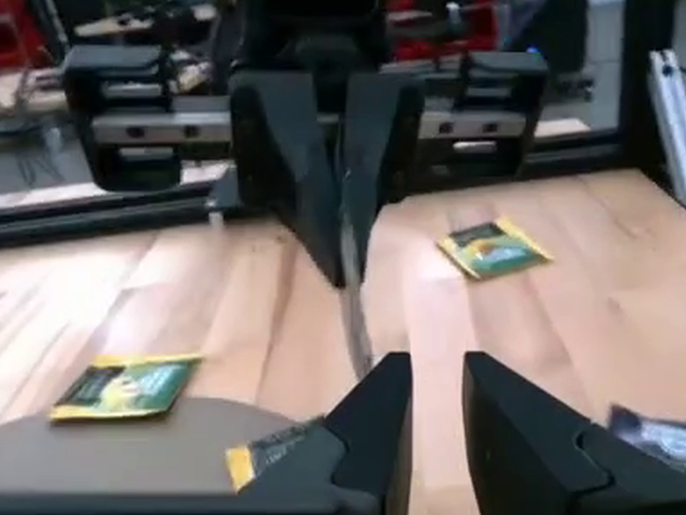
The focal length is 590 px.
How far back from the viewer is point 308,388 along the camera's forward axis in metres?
0.343

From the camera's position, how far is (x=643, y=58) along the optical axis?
0.504m

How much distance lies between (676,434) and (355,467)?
0.254 meters

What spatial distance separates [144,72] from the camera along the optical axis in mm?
212

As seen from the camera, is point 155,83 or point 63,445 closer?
point 155,83

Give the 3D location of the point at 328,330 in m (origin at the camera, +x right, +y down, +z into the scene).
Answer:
(-0.009, 0.049, 0.394)

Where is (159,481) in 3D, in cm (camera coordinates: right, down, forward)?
(-9.2, 11.3, 29.7)

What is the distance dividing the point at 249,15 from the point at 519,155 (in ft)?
0.417

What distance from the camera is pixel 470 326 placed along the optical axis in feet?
1.211

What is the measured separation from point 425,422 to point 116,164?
0.192 m

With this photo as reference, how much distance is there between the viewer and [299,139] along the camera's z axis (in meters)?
0.203

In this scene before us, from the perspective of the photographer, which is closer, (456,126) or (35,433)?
(456,126)

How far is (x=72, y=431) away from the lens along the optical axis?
0.342 metres

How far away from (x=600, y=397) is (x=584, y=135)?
371 mm

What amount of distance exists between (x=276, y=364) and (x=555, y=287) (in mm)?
196

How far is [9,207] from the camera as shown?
26.51 inches

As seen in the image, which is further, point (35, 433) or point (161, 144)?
point (35, 433)

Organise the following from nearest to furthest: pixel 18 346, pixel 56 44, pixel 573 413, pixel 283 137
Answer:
1. pixel 573 413
2. pixel 283 137
3. pixel 18 346
4. pixel 56 44

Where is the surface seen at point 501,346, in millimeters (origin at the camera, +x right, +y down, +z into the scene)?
(97, 54, 347)

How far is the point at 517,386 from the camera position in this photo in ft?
0.279

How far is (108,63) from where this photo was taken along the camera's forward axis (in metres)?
0.209

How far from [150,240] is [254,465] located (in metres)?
0.346

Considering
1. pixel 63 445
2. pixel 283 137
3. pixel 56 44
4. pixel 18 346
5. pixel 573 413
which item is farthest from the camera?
pixel 56 44
